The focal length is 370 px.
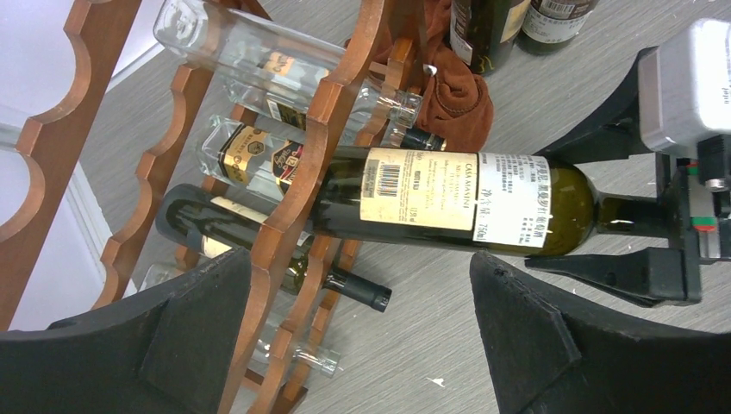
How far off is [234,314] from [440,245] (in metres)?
0.172

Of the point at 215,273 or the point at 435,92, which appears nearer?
the point at 215,273

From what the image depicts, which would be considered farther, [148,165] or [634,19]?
[634,19]

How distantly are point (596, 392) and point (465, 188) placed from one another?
0.622 feet

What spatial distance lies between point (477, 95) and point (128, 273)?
44.9cm

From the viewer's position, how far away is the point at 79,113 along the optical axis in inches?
11.61

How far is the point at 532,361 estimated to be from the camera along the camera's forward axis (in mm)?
92

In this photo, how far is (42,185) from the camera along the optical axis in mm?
291

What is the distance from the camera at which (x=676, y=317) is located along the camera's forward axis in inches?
15.94

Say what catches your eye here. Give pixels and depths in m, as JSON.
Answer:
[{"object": "bottle", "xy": [431, 200], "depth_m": 0.252}]

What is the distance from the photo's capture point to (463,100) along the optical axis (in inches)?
17.02

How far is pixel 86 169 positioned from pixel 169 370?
2.082 feet

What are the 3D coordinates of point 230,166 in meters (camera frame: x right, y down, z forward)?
(-0.156, -0.049, 0.432)

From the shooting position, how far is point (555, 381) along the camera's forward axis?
80mm

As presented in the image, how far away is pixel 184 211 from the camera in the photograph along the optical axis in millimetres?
443

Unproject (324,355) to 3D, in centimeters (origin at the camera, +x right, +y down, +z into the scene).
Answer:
(-4.9, 17.5, 44.5)

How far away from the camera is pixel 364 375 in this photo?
0.468m
